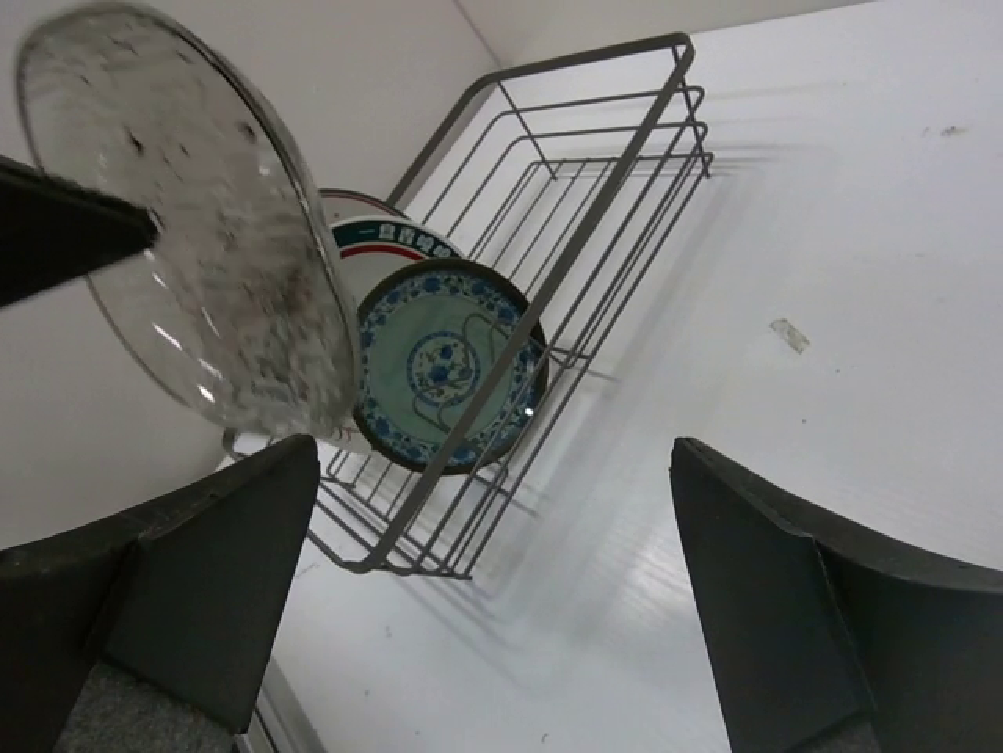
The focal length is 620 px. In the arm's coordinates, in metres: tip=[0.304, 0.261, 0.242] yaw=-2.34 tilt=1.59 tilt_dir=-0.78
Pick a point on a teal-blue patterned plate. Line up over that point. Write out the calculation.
Teal-blue patterned plate: at (447, 369)
Where the gripper would land: (775, 673)
Error right in the picture ≈ -0.152 m
Error up in the picture ≈ 0.206 m
Picture right, in the arm's axes = (cos(yaw), sin(yaw)) = (cos(-2.34), sin(-2.34)) = (-0.696, -0.718)
Picture up, in the arm's axes = (-sin(yaw), cos(yaw)) = (0.718, -0.696)
Move = error right * picture right + error up * picture up = -0.152 * (-0.696, -0.718) + 0.206 * (0.718, -0.696) = (0.254, -0.034) m
Target = tip + move = (0.304, 0.261) + (0.254, -0.034) = (0.558, 0.227) m
Distance to move = sqrt(0.254^2 + (-0.034)^2) = 0.256 m
Lined up to begin with (within 0.02 m)? 0.256 >= 0.02, so no
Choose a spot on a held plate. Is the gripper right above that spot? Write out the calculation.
Held plate: at (188, 236)
Where the gripper would land: (775, 673)
Error right in the picture ≈ -0.094 m
Error up in the picture ≈ 0.094 m
Picture right, in the arm's axes = (cos(yaw), sin(yaw)) = (cos(-2.34), sin(-2.34)) = (-0.696, -0.718)
Picture up, in the arm's axes = (-sin(yaw), cos(yaw)) = (0.718, -0.696)
Move = error right * picture right + error up * picture up = -0.094 * (-0.696, -0.718) + 0.094 * (0.718, -0.696) = (0.133, 0.002) m
Target = tip + move = (0.304, 0.261) + (0.133, 0.002) = (0.437, 0.263) m
Distance to move = sqrt(0.133^2 + 0.002^2) = 0.133 m
Lined up (within 0.02 m)? 0.133 >= 0.02, so no
